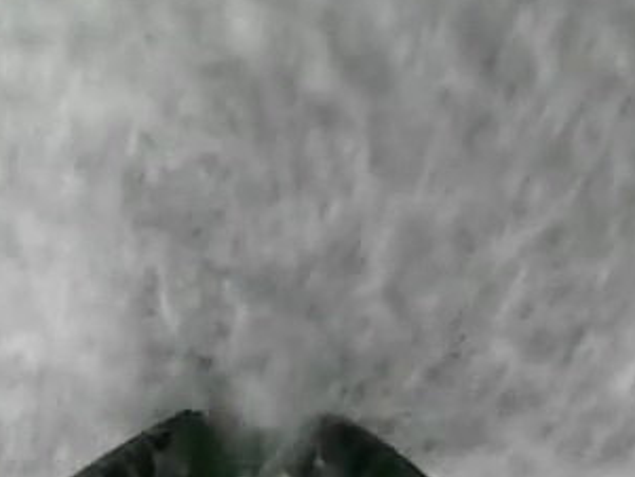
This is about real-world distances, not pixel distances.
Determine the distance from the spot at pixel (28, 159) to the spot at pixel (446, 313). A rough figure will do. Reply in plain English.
Straight line: 5cm.
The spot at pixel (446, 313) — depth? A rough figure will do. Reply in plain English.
Somewhere near 12cm.
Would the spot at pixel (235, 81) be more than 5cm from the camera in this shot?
yes
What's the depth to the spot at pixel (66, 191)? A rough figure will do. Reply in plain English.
That's 11cm.
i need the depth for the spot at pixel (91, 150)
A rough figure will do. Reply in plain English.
I'd say 11cm.
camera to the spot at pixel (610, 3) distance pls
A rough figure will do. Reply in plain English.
11cm from the camera.
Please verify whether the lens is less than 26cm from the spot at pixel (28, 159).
yes
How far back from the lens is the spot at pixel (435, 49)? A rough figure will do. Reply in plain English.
11cm, roughly.
